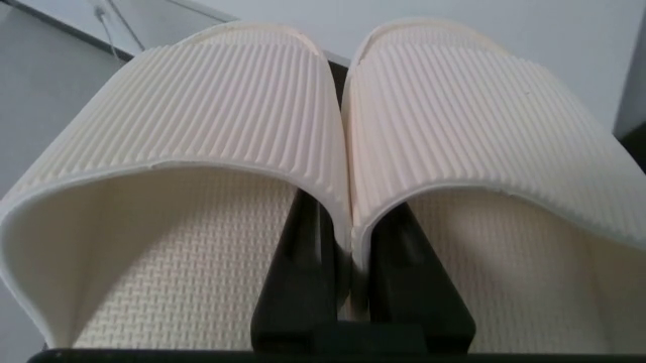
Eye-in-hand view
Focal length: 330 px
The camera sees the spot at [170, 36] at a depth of 93.8 centimeters.
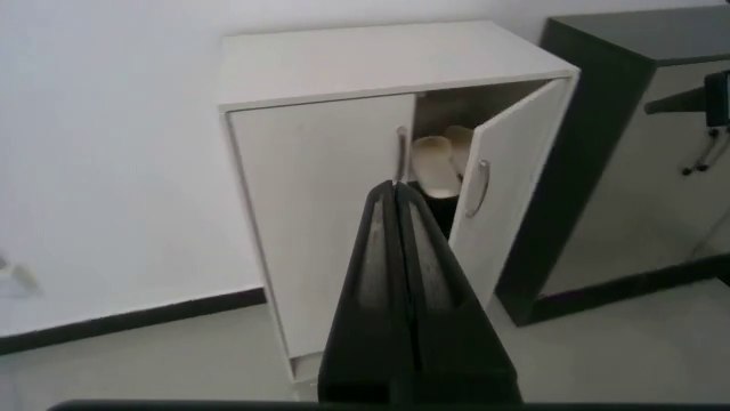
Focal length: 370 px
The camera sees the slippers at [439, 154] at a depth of 76.8 centimeters.
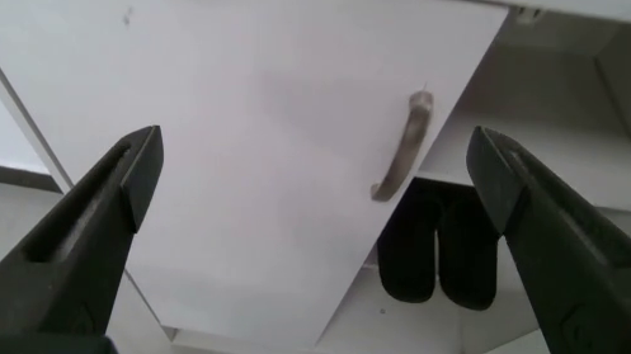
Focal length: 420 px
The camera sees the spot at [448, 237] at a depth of 61.2 centimeters.
